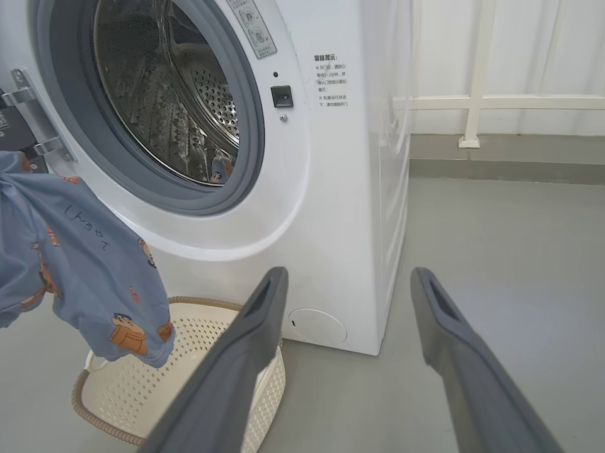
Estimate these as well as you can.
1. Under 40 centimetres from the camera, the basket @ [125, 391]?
No
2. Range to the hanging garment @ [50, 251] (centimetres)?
29.2 centimetres
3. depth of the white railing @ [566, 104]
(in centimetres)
80.1 centimetres
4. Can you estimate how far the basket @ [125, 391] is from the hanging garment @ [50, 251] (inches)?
13.7 inches
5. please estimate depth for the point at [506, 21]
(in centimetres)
77.7 centimetres
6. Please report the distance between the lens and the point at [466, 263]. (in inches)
26.0 inches
